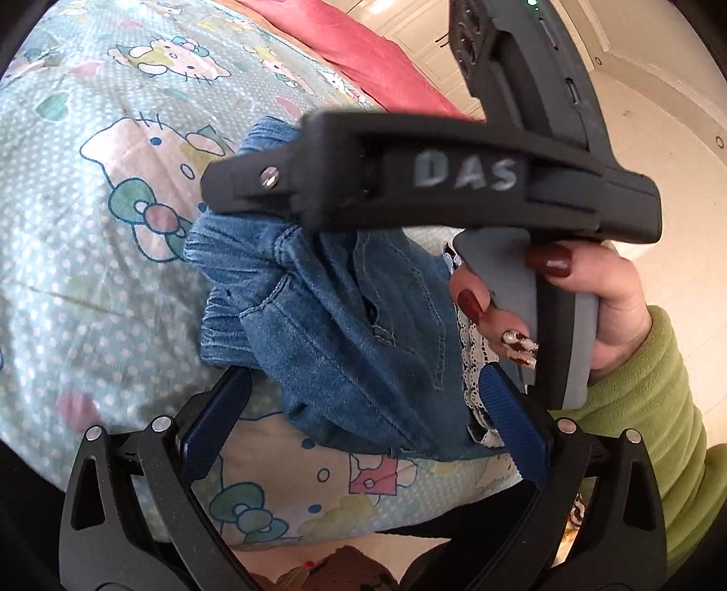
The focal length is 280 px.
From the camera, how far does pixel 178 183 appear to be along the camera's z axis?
0.106 metres

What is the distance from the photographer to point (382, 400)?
100 millimetres

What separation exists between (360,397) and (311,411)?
0.071 feet

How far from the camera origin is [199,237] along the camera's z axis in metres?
0.081

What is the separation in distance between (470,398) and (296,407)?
0.505 ft

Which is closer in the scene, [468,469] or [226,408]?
[226,408]

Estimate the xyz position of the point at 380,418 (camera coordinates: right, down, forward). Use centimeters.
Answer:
(0.7, 5.1, 10.2)

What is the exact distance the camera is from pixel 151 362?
74 mm

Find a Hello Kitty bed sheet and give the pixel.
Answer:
(91,227)

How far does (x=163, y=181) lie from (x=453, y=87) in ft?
9.670

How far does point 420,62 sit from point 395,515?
9.542ft

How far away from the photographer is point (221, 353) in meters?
0.088

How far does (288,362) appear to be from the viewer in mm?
87

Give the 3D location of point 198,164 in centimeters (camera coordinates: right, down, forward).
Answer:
(-8.8, -6.7, 12.0)

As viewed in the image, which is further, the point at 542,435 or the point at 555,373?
the point at 555,373

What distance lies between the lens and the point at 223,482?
0.076 meters

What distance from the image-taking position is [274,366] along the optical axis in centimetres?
8.6

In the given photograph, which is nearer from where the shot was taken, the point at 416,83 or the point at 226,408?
the point at 226,408
